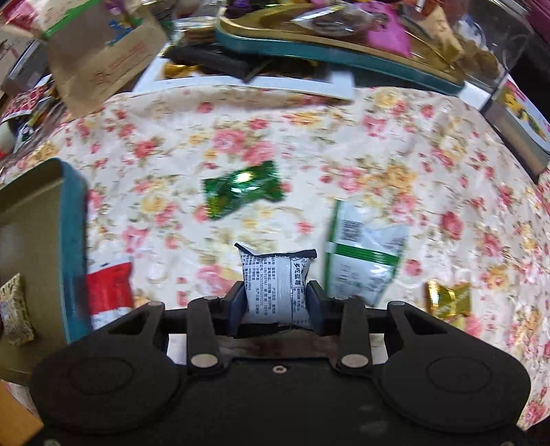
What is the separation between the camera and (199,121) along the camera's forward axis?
21.2cm

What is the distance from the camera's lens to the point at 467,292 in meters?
0.15

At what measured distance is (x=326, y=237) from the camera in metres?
0.18

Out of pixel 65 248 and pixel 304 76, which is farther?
pixel 304 76

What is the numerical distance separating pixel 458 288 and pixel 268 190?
0.519 feet

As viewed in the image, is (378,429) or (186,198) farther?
(186,198)

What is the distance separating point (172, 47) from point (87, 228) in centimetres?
21.7

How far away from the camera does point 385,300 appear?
16.0cm

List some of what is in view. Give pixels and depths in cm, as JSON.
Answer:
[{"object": "gold candy", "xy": [448, 298], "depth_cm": 15.0}, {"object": "green shiny candy", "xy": [242, 189], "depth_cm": 17.7}]

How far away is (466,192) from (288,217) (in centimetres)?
16.9

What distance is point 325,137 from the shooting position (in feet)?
0.68

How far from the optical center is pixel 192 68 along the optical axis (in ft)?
0.76

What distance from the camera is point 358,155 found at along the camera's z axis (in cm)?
20.2

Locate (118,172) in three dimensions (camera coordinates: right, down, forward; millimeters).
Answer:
(-148, -48, 195)

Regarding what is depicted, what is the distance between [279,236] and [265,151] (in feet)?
0.24

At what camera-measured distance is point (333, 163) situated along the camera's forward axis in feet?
0.65

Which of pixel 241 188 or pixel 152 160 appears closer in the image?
pixel 241 188

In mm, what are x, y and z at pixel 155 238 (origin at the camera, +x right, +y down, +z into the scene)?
(-95, 10, 176)
